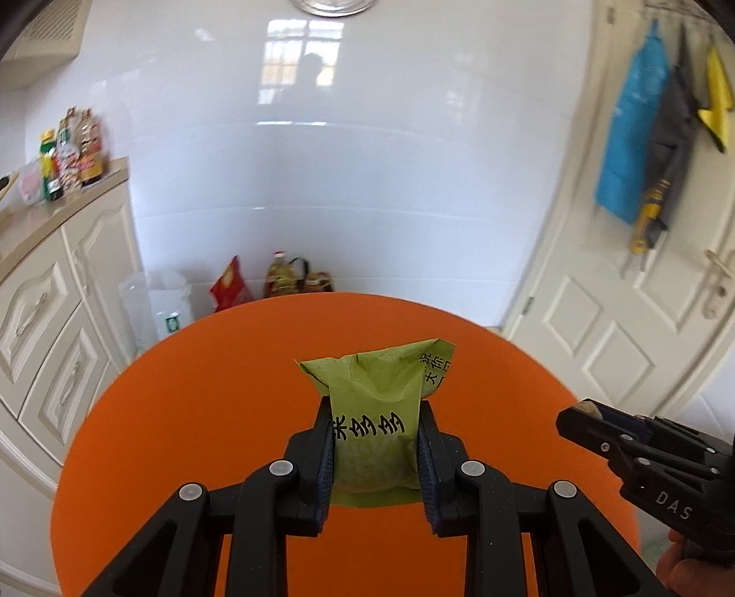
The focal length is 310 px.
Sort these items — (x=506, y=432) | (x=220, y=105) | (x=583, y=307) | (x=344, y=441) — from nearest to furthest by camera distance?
(x=344, y=441) < (x=506, y=432) < (x=220, y=105) < (x=583, y=307)

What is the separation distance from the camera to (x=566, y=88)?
0.772 m

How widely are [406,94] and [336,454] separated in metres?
0.977

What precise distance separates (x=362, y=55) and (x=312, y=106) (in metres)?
0.219

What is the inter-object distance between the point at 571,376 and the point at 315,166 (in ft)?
4.191

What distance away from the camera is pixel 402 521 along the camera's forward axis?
0.188 metres

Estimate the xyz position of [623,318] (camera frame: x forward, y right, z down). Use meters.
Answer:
(0.834, 0.926, 0.057)

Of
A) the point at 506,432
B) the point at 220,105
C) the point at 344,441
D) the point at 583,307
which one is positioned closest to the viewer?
the point at 344,441

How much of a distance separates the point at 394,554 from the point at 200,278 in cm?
109.2

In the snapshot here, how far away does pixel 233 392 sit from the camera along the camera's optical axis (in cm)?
26.8

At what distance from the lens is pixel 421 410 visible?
0.099 meters

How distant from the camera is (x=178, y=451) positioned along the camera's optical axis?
20.2 cm

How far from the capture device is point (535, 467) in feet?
0.774

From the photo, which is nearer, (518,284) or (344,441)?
(344,441)

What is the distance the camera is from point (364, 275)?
111.2 centimetres

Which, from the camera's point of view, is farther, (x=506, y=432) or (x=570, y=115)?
(x=570, y=115)

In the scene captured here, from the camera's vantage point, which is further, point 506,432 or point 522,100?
point 522,100

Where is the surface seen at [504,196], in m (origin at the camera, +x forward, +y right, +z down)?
(1.008, 0.494, -0.377)

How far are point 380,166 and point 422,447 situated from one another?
0.947 m

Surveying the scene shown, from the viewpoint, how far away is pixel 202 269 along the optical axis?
100.2 cm

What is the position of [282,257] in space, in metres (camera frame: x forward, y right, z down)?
(1.024, -0.288, -0.140)

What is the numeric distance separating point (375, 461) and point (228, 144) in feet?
3.214

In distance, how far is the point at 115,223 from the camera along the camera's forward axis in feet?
2.608
